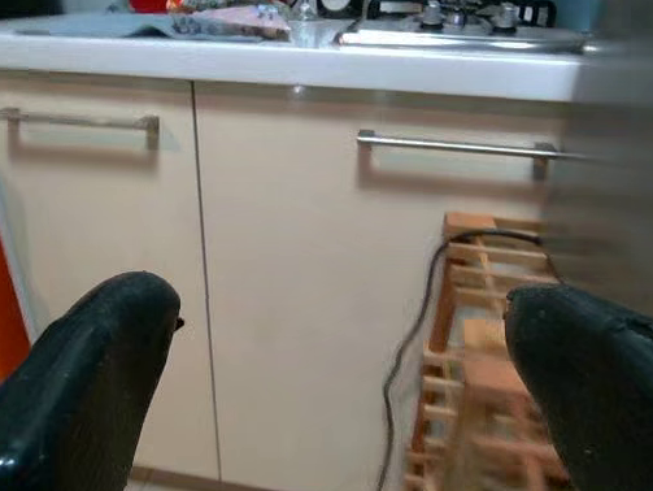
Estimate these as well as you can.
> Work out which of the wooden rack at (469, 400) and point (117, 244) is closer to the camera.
wooden rack at (469, 400)
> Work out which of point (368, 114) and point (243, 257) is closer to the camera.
point (368, 114)
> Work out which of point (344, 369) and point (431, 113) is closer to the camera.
point (431, 113)
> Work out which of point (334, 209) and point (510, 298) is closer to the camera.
point (510, 298)
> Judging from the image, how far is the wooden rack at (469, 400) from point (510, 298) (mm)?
253
